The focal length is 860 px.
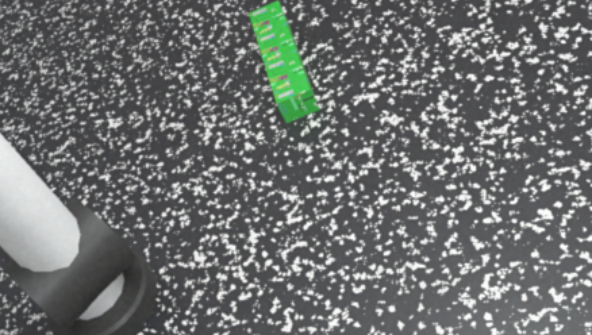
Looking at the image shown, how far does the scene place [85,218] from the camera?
0.900 metres

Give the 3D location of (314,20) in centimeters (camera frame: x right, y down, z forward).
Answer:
(2.5, -20.4, 119.3)

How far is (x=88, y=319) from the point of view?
37.31 inches

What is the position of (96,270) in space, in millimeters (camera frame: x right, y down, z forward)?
(-210, 109, 899)

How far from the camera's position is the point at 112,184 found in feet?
3.681

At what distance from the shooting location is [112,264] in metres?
0.909

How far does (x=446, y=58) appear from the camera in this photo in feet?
3.491

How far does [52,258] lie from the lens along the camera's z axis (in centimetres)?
86.8

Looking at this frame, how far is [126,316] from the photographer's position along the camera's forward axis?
0.935 meters

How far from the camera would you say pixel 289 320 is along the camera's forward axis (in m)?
0.905

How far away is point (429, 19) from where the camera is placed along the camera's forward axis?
111.7cm

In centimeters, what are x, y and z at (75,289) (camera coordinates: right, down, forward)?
(-23.0, 12.7, 88.8)
